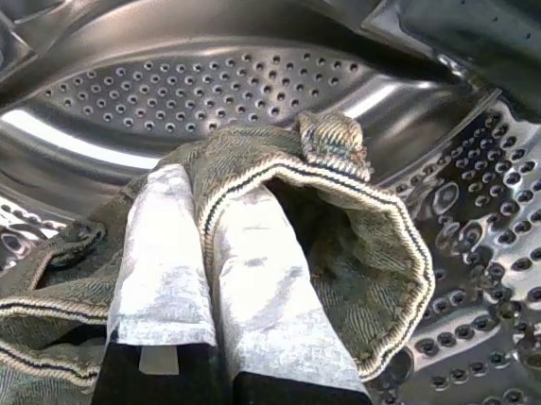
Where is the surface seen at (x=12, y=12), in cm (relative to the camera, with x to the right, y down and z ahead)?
(-21.1, -15.8, 47.5)

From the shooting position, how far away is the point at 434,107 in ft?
1.771

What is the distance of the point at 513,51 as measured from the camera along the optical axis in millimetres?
450

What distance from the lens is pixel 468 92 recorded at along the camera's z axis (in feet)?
1.710

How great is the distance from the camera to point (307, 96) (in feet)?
1.906

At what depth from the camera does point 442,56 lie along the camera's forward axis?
0.522 metres

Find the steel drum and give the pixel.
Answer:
(195, 92)

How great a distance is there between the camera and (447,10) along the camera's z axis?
49.1 cm

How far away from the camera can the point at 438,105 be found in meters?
0.538

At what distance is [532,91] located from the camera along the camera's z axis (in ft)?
1.476

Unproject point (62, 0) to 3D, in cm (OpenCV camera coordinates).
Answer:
(-17.0, -16.7, 48.1)
